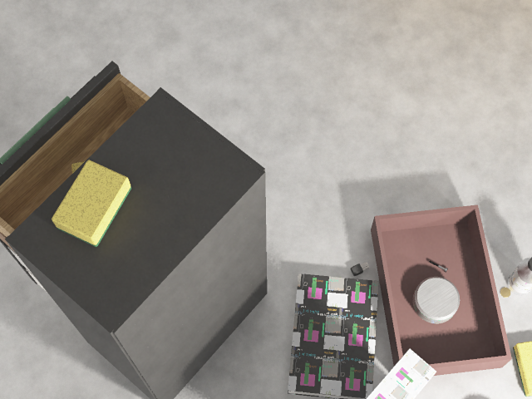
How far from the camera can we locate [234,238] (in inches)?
51.18

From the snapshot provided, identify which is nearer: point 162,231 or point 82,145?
point 162,231

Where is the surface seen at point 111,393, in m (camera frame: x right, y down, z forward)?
(-0.285, 0.359, 1.671)

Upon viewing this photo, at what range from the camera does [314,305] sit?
66.90 inches

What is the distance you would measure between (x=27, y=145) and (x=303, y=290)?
665 millimetres

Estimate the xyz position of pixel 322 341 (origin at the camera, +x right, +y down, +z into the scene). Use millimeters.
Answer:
(105, 262, 1673)

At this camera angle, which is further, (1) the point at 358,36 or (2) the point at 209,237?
(1) the point at 358,36

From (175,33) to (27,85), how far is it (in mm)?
335

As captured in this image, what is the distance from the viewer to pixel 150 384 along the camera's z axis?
1454 mm

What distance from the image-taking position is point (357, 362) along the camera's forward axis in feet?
5.438

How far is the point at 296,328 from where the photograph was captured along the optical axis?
1682mm

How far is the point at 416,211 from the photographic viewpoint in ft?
5.658

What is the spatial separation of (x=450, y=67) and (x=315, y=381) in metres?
0.741

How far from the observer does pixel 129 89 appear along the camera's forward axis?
1.301 m

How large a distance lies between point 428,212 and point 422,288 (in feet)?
0.479

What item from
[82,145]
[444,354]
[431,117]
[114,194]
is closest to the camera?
[114,194]

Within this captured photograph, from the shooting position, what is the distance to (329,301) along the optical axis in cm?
170.2
